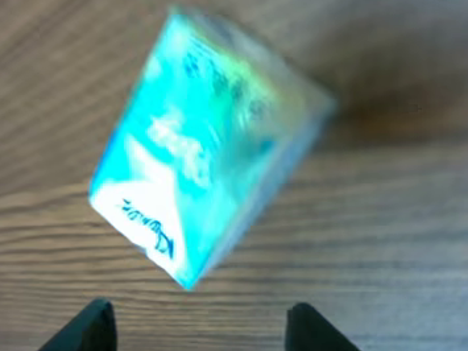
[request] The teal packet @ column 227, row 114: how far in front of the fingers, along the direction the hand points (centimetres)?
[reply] Close to 3.8 cm.
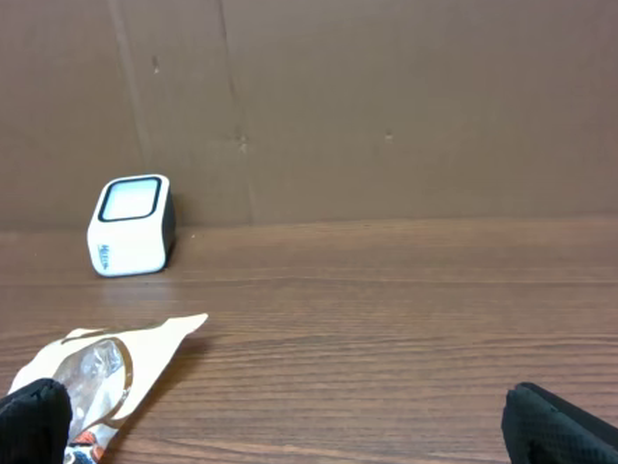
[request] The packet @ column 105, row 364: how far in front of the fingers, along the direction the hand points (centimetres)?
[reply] Close to 19.4 cm.
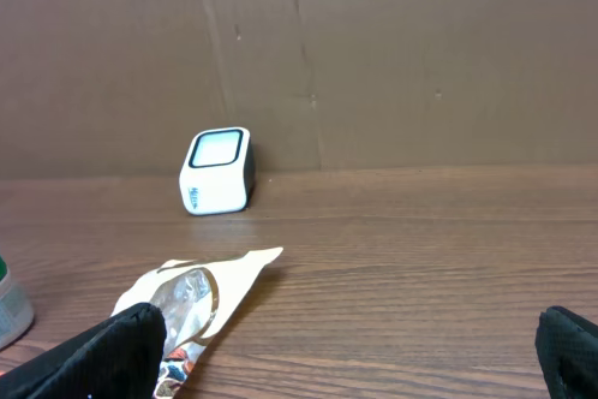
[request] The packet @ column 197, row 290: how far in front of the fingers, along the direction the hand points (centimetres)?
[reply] Close to 19.4 cm.
